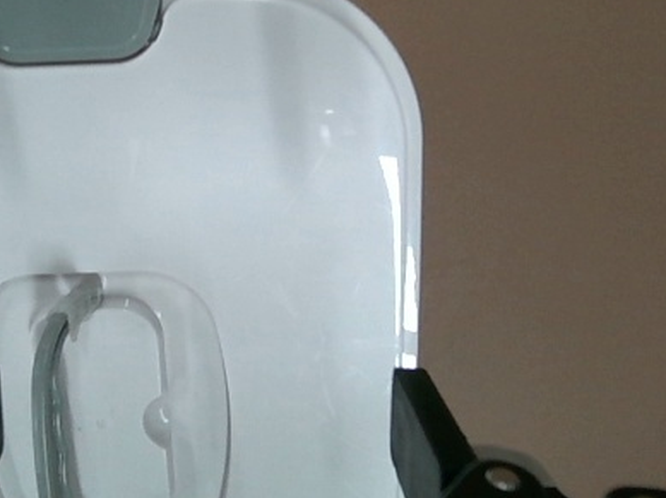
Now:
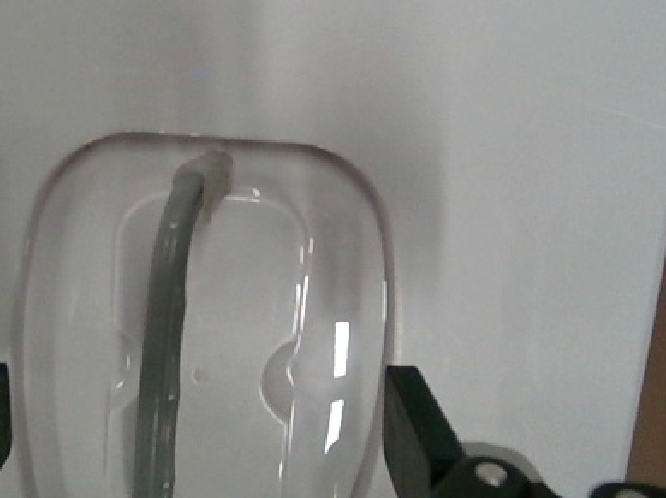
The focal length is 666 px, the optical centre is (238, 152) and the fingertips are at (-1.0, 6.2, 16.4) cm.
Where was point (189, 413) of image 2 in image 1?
[95, 449]
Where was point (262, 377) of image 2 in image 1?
[143, 421]
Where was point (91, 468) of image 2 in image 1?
[37, 486]
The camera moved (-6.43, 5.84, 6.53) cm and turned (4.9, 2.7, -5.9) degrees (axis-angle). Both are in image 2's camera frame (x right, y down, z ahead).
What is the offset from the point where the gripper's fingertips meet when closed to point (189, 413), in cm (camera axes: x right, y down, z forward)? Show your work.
Same point in image 1: (95, 449)
Lens distortion: small
Without the rotation = (95, 449) rotated by (-4.9, -2.7, 5.9) degrees = (20, 505)
Disparity in x = 20 - 189 = -169 px
Pixels from centre = 20 - 238 = -218 px
Depth = (focal length × move right - pixels from centre × move ahead) / disparity = (666 × (-6.43) - (-218) × 6.53) / (-169) = (-4282.38 - (-1423.54)) / (-169) = -2858.84 / (-169) = 16.9 cm
Right of the camera = (x - centre x) × depth / focal length = (189 - 238) × 16.9 / 666 = -1.2 cm
Down from the camera = (y - centre y) × depth / focal length = (413 - 152) × 16.9 / 666 = 6.6 cm
Offset = (right, down, depth) - fingertips = (-1.2, 6.6, 16.9) - (-1.0, 6.2, 16.4) = (-0.2, 0.4, 0.5) cm
Between the fingers? yes
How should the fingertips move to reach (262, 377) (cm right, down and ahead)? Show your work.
Same point in image 1: (143, 421)
Lens distortion: small
Without the rotation = (143, 421) rotated by (-4.9, -2.7, 5.9) degrees = (75, 479)
Disparity in x = 75 - 262 = -187 px
Pixels from centre = 75 - 238 = -163 px
Depth = (focal length × move right - pixels from centre × move ahead) / disparity = (666 × (-6.43) - (-163) × 6.53) / (-187) = (-4282.38 - (-1064.39)) / (-187) = -3217.99 / (-187) = 17.2 cm
Right of the camera = (x - centre x) × depth / focal length = (262 - 238) × 17.2 / 666 = 0.6 cm
Down from the camera = (y - centre y) × depth / focal length = (377 - 152) × 17.2 / 666 = 5.8 cm
Offset = (right, down, depth) - fingertips = (0.6, 5.8, 17.2) - (-1.0, 6.2, 16.4) = (1.6, -0.4, 0.8) cm
Between the fingers? maybe
